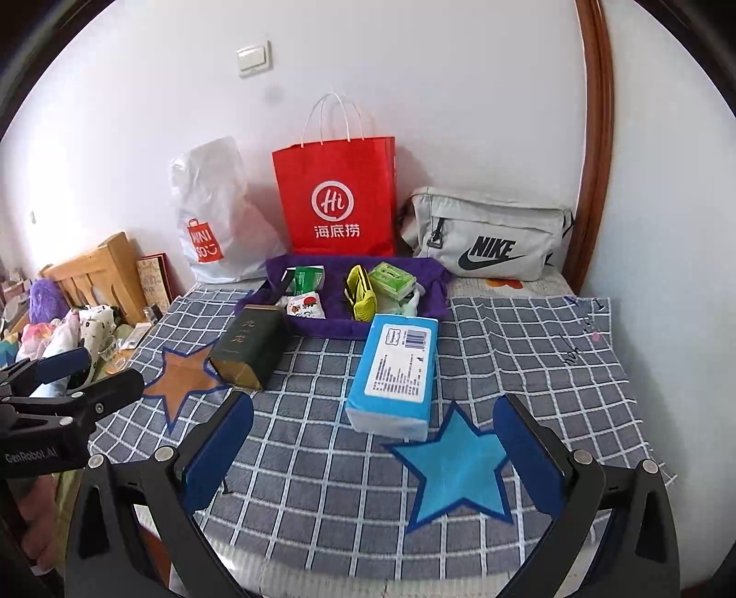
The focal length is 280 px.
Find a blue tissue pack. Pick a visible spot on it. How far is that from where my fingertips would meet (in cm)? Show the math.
Where the fingertips would meet: at (376, 391), depth: about 12.9 cm
Blue tissue pack: at (389, 399), depth: about 29.4 cm
Forward = object depth - fingertip depth = 29.4 - 12.9 = 16.5 cm
Right of the fingertips: about 1.6 cm
Down from the fingertips: about 5.6 cm
Straight-line distance = sqrt(forward^2 + right^2 + down^2) = sqrt(16.5^2 + 1.6^2 + 5.6^2) = 17.5 cm
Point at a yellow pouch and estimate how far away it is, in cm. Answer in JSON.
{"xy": [364, 306], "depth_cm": 41.8}
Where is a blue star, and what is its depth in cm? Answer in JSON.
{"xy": [453, 466], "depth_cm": 27.5}
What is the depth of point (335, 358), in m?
0.417
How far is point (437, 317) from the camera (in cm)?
42.4
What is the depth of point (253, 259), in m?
0.570
